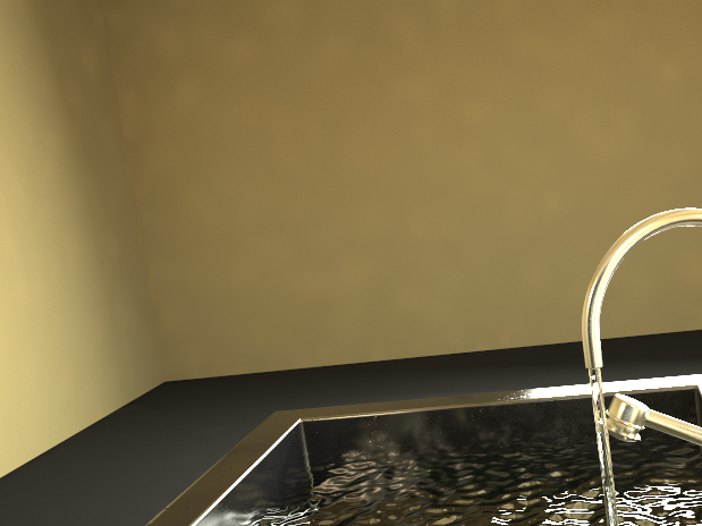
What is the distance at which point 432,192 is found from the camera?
6.45m

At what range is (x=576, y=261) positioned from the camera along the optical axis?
20.7 ft

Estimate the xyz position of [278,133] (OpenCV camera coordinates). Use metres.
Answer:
(-0.48, -0.86, 6.65)

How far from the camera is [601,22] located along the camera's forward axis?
6078 millimetres

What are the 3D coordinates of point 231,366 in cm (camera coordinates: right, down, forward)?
(-82, 71, 694)

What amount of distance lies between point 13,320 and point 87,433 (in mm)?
850

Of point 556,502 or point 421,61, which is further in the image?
point 421,61

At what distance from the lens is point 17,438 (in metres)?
5.32

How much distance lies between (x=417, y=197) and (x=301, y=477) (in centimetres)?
435

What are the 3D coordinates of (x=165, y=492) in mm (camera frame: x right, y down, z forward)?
(-823, 1018, 4472)

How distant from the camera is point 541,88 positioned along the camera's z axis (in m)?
6.21

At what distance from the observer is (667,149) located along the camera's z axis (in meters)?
6.08

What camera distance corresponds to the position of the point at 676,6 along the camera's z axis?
5.96 m

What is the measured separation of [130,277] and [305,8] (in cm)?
212

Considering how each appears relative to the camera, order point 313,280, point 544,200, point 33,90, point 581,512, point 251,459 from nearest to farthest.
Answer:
point 581,512, point 251,459, point 33,90, point 544,200, point 313,280

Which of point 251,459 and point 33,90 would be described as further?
point 33,90

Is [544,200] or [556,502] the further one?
[544,200]

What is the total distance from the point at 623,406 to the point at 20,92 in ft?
16.9

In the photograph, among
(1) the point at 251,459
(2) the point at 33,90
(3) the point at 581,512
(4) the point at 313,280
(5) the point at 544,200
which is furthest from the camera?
(4) the point at 313,280

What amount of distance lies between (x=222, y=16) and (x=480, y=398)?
491cm

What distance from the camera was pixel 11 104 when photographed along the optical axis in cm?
565

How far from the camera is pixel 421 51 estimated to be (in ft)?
20.9

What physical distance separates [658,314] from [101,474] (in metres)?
3.46
